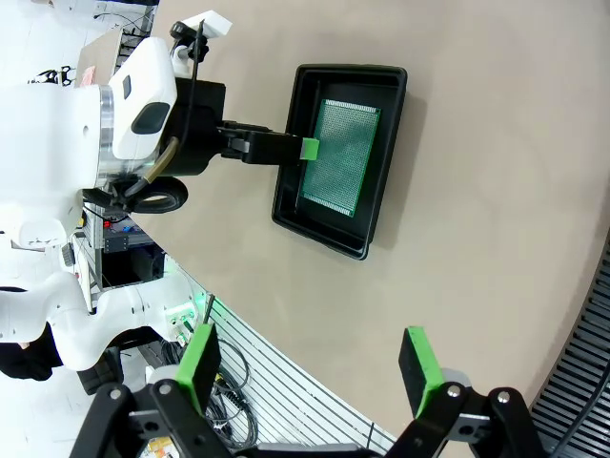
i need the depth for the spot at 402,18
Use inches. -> The spot at 402,18 sits about 11.8 in away.
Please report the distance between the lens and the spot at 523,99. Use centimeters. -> The camera is 23.9 cm from the spot at 523,99.
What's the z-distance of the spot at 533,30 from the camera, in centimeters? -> I'd estimate 21.7 cm.
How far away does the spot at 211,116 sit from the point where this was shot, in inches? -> Roughly 10.8 in.
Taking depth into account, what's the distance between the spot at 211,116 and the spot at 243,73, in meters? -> 0.242 m or so.
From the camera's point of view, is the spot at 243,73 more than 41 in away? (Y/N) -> N
